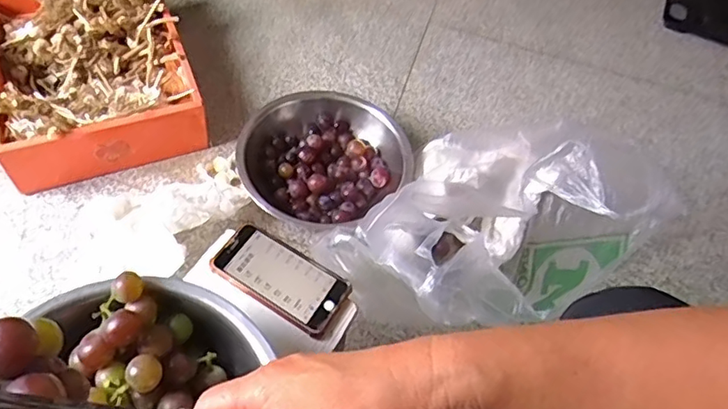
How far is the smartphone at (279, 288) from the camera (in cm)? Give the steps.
Opposite edges: (225, 243), (335, 313)
True span across the view ≈ 13.6 cm
Span in the image = √((335 − 225)² + (313 − 243)²) = 130 px
Focal length ≈ 550 px
Depth = focal length × true span ÷ span in the image = 550 × 13.6 ÷ 130 = 57.5 cm
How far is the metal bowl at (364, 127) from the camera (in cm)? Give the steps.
Opposite edges: (235, 161), (414, 161)
True span across the view ≈ 28.2 cm
Span in the image = 414 − 235 = 179 px
Depth = focal length × true span ÷ span in the image = 550 × 28.2 ÷ 179 = 86.6 cm
